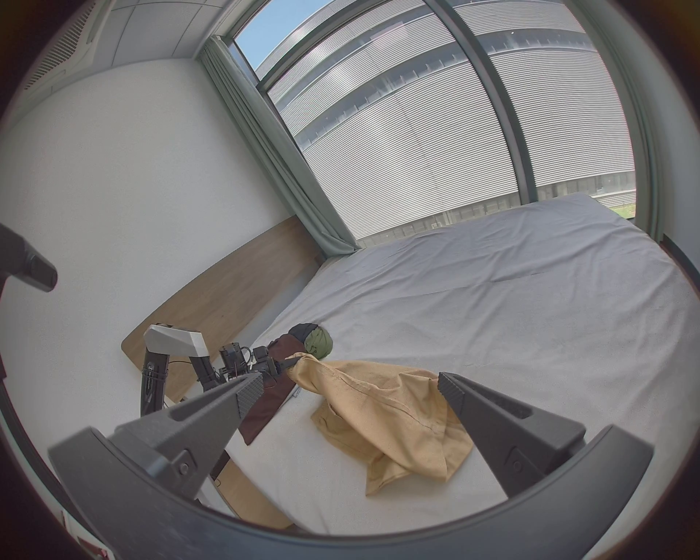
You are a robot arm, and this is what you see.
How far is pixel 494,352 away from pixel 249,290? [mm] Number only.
1211
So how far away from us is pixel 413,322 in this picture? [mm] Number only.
587
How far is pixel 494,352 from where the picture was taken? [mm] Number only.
359
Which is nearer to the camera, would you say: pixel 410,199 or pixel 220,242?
pixel 220,242
